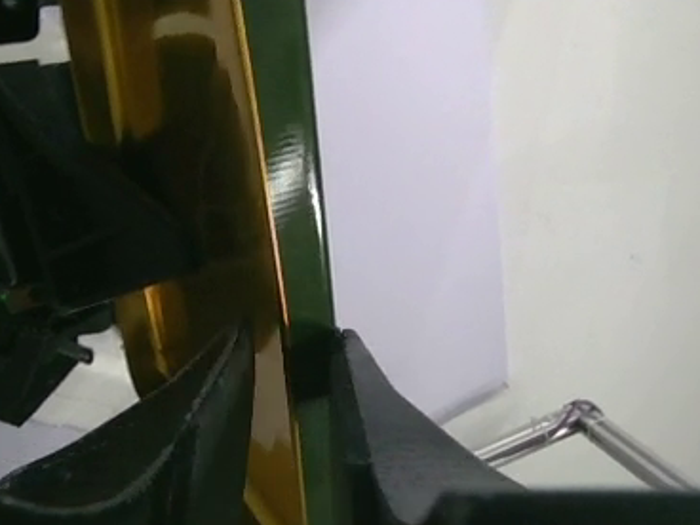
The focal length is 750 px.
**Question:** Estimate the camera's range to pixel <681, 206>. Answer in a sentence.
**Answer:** Measured from the camera, pixel <681, 206> is 1271 millimeters away.

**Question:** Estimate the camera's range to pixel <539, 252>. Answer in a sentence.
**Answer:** Measured from the camera, pixel <539, 252> is 1175 millimeters away.

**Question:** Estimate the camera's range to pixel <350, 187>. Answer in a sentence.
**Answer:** Measured from the camera, pixel <350, 187> is 946 millimeters away.

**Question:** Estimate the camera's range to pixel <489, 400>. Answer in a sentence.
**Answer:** Measured from the camera, pixel <489, 400> is 1254 millimeters away.

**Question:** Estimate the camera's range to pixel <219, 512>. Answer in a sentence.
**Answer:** Measured from the camera, pixel <219, 512> is 92 millimeters away.

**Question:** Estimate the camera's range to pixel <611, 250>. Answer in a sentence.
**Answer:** Measured from the camera, pixel <611, 250> is 1244 millimeters away.

